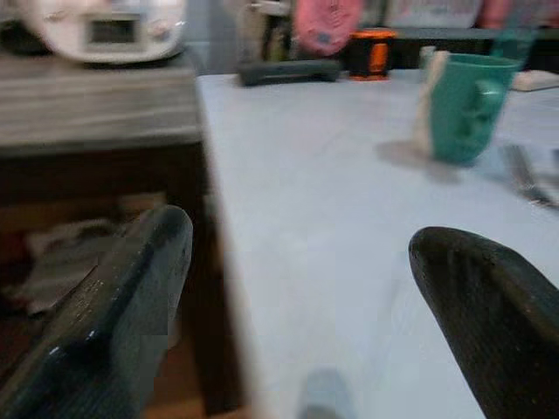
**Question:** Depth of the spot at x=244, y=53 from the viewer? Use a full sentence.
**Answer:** In camera coordinates, the spot at x=244, y=53 has a depth of 987 millimetres.

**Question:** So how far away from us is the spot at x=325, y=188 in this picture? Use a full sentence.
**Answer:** The camera depth at the spot at x=325, y=188 is 299 millimetres.

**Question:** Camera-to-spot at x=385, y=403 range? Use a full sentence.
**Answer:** The range from the camera to the spot at x=385, y=403 is 143 millimetres.

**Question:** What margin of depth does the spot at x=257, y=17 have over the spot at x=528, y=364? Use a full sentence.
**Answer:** The depth gap between the spot at x=528, y=364 and the farther spot at x=257, y=17 is 734 millimetres.

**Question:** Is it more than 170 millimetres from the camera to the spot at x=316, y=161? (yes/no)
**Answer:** yes

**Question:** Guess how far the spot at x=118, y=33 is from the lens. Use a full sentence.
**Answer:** The distance from the camera to the spot at x=118, y=33 is 682 millimetres.

